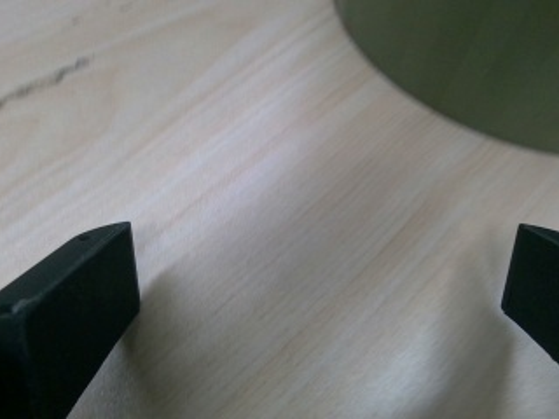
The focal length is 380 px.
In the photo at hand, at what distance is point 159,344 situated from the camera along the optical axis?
94 millimetres

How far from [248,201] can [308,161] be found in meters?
0.02

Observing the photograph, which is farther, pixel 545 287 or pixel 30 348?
pixel 545 287

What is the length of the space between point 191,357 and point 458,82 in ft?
0.35

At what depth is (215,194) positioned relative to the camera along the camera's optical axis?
11.3cm

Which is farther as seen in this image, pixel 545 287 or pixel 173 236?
pixel 173 236

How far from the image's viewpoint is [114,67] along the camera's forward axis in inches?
5.36

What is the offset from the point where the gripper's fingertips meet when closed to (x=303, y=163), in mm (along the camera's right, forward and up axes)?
(-4, 5, 22)

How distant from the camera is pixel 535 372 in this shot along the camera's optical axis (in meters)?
0.09

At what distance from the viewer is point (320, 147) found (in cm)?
12.1

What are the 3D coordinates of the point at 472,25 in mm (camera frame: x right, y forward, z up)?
(49, 95, 47)

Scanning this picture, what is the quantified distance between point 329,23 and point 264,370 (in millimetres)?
127

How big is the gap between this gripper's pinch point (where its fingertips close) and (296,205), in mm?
11

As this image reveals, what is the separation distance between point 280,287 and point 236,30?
101 mm

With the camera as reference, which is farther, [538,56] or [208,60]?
[208,60]

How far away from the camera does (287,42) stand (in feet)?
0.47

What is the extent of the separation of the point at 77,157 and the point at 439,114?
118 millimetres

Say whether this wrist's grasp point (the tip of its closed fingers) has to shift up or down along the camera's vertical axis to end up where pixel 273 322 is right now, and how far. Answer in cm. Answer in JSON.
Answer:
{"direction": "down", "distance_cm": 2.1}

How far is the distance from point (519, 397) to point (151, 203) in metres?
0.11

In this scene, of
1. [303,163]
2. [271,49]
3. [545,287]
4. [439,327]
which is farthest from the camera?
[271,49]

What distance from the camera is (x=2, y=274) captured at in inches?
4.02

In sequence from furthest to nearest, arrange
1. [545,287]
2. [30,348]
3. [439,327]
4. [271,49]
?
[271,49] > [439,327] > [545,287] > [30,348]

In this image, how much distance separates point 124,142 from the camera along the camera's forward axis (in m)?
0.12

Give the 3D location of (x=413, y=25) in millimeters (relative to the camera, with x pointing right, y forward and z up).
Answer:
(39, 110, 54)

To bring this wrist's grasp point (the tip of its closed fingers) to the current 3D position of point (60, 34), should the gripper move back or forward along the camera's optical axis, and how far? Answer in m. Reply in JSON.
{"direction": "forward", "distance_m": 0.030}

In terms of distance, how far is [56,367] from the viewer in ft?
0.20

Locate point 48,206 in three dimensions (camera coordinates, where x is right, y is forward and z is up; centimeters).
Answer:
(-6.7, 11.1, 0.1)
